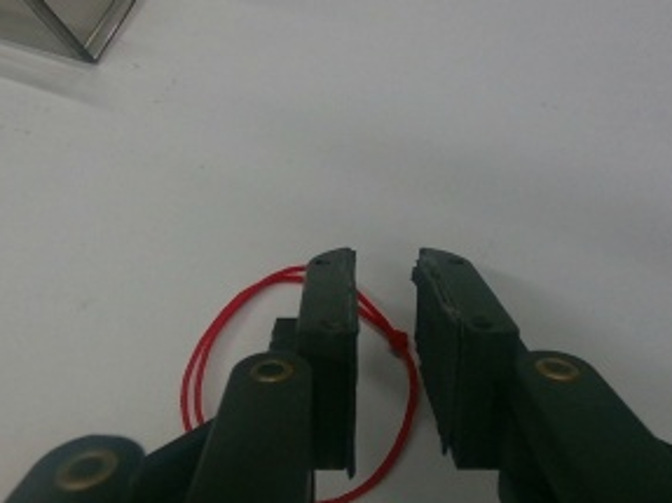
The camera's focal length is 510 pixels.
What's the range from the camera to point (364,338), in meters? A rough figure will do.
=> The depth is 0.12 meters.
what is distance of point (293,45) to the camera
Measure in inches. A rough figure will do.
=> Roughly 6 inches.
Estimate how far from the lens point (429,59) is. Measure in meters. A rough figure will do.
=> It's about 0.15 meters away.
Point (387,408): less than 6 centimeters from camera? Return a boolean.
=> false
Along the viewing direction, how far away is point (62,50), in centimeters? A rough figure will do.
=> Maybe 16 centimeters.
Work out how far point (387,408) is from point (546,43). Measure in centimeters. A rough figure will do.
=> Looks like 11 centimeters.
